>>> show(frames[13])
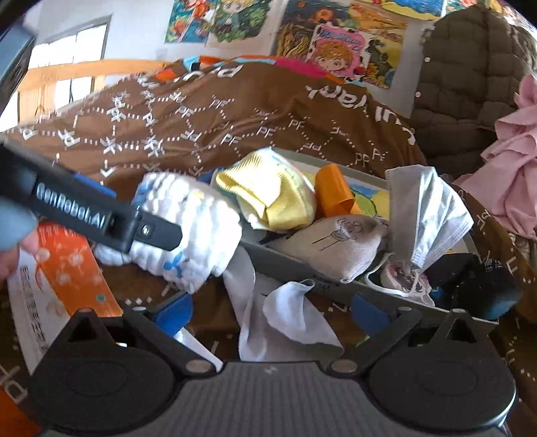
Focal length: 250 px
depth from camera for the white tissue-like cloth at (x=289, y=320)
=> The camera sees the white tissue-like cloth at (x=289, y=320) at a depth of 7 inches.
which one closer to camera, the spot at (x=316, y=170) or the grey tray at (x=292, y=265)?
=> Of the spot at (x=316, y=170) and the grey tray at (x=292, y=265), the one in front from the camera's view is the grey tray at (x=292, y=265).
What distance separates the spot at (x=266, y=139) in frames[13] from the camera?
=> Along the camera's viewing axis, the spot at (x=266, y=139) in frames[13] is 18 inches out.
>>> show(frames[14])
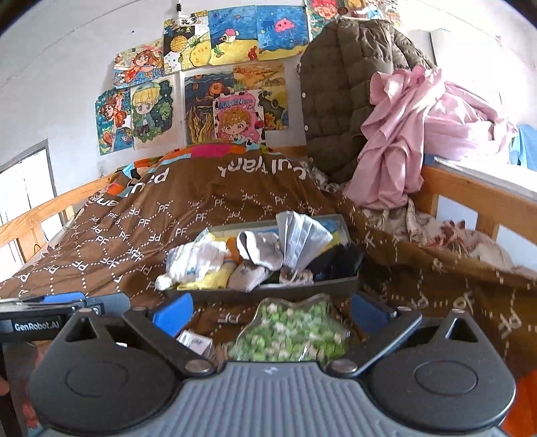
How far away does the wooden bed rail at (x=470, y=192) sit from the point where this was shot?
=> From the lens, the wooden bed rail at (x=470, y=192) is about 14 inches away.
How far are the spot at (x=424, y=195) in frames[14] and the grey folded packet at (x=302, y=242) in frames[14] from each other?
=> The estimated distance from the grey folded packet at (x=302, y=242) in frames[14] to the spot at (x=424, y=195) in frames[14] is 13 inches.
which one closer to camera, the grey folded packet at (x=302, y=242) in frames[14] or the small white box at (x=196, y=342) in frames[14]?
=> The grey folded packet at (x=302, y=242) in frames[14] and the small white box at (x=196, y=342) in frames[14] differ in depth, and the closer of them is the small white box.
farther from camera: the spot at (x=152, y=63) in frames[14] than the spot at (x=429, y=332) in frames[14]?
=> Yes
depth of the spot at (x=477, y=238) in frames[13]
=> The spot at (x=477, y=238) in frames[13] is at a depth of 10 inches.
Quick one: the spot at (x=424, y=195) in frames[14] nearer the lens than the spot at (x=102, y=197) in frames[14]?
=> Yes
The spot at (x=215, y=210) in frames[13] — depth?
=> The range from the camera to the spot at (x=215, y=210) in frames[13] is 8 inches.
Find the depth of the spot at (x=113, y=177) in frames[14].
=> As far as I can tell, the spot at (x=113, y=177) in frames[14] is 41 inches from the camera.
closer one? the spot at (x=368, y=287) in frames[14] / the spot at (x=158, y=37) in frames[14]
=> The spot at (x=368, y=287) in frames[14] and the spot at (x=158, y=37) in frames[14] differ in depth, and the closer of them is the spot at (x=368, y=287) in frames[14].
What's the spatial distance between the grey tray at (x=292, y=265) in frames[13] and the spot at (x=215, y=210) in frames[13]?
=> Between the grey tray at (x=292, y=265) in frames[13] and the spot at (x=215, y=210) in frames[13], the distance is 3 inches.
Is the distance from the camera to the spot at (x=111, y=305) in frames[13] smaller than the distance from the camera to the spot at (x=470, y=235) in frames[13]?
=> Yes
